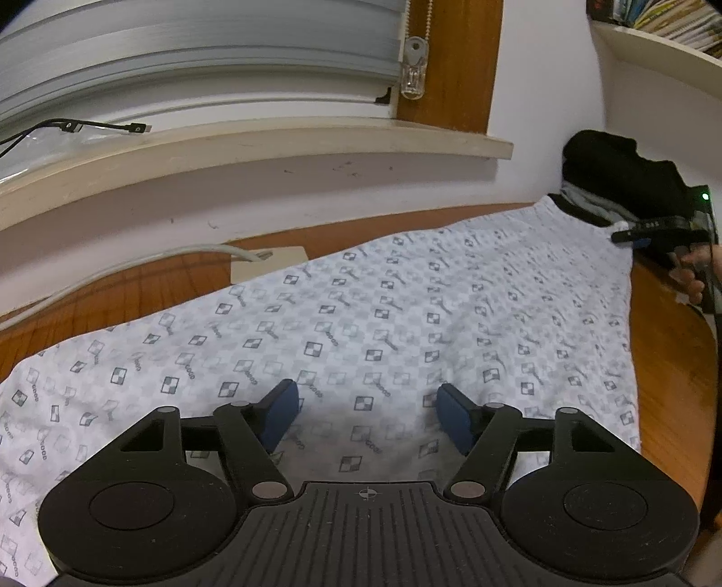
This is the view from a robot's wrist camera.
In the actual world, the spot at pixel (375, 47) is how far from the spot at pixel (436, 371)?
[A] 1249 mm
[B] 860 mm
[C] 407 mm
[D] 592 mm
[C] 407 mm
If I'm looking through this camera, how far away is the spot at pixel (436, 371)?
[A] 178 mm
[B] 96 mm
[A] 178 mm
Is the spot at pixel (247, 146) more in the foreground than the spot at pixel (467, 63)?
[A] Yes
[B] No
[A] Yes
